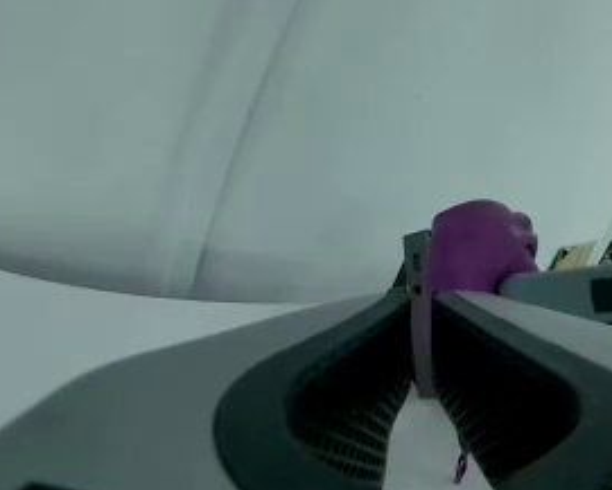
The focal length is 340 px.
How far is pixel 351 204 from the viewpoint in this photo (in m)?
0.363

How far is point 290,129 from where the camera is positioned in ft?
0.921

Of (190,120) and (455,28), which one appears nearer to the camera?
(190,120)

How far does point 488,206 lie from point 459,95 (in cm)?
19.4

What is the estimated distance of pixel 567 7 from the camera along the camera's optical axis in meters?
0.319

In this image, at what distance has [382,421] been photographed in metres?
0.099

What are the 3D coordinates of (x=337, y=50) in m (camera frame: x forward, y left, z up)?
(0.251, -0.019, 0.158)

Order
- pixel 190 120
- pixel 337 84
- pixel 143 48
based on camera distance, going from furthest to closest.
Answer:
1. pixel 337 84
2. pixel 190 120
3. pixel 143 48

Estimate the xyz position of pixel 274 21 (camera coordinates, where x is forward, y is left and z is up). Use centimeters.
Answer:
(21.8, 3.2, 15.8)

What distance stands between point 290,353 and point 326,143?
0.827 feet

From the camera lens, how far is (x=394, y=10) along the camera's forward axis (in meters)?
0.244

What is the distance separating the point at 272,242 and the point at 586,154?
2.698 ft

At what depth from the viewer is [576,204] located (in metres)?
0.820

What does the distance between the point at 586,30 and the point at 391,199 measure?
479 mm

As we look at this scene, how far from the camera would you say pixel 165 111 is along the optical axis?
0.231m

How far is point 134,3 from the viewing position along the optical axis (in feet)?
0.583

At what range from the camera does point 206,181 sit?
0.910 feet

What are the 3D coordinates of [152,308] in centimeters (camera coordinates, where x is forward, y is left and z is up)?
(25.9, 11.0, -4.8)

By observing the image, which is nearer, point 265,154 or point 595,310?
point 595,310

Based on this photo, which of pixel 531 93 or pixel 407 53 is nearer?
pixel 407 53

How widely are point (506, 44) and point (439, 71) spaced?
12.4 centimetres

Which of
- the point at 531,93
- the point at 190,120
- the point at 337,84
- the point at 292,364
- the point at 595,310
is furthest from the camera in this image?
the point at 531,93

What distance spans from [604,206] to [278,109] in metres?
1.510
